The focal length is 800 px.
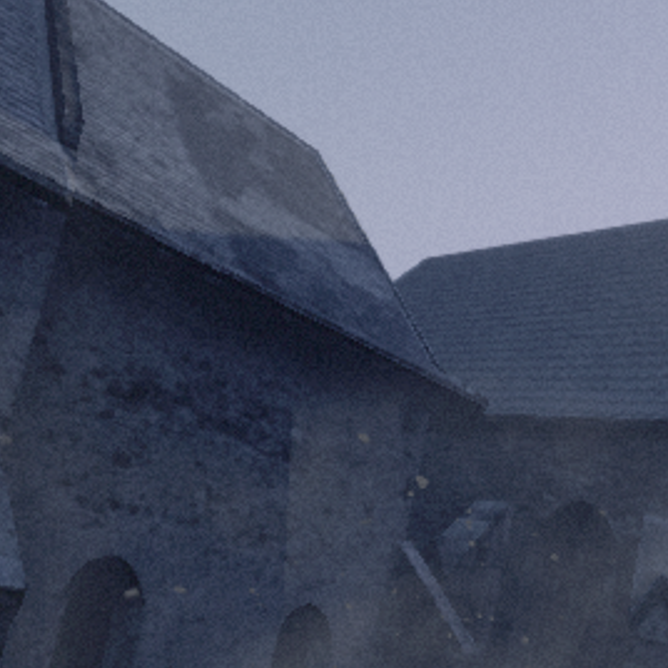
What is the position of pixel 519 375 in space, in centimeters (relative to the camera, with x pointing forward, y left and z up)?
(1376, -298, -77)

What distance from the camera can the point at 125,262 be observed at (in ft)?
25.9

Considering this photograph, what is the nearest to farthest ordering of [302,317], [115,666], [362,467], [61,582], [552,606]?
[61,582]
[115,666]
[302,317]
[362,467]
[552,606]

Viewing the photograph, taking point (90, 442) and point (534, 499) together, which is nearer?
point (90, 442)

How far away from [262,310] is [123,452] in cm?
240

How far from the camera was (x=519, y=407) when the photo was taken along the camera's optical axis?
12.9 metres

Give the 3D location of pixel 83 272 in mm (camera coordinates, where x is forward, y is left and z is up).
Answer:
(7534, 2433, 564)

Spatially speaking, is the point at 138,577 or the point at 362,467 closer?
the point at 138,577

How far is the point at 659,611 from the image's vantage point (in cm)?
942

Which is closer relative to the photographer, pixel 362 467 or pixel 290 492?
pixel 290 492

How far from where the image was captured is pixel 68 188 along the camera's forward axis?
6683mm

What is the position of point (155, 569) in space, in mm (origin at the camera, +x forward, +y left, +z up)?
(7848, 1855, -2449)

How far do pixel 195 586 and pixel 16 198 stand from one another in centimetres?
433

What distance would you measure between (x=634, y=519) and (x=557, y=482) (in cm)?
124

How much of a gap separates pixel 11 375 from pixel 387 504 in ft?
18.2

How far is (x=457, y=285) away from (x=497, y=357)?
11.7ft

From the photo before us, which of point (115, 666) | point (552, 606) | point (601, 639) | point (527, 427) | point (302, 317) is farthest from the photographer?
point (527, 427)

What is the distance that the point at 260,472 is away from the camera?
8945 millimetres

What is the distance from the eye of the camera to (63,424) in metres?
7.25

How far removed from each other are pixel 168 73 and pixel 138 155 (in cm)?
351

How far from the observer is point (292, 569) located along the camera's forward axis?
9.20 metres

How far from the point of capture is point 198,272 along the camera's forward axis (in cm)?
852

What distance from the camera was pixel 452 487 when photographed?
13307 millimetres
